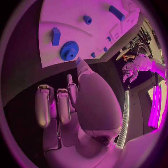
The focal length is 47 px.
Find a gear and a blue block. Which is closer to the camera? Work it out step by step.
Gear: at (69, 50), depth ≈ 11.6 cm
Blue block: at (55, 36), depth ≈ 5.6 cm
Compare the depths: 5.6 < 11.6
Closer to the camera: blue block
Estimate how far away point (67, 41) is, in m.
0.102
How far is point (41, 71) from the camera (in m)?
0.131
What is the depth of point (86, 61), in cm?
29.4
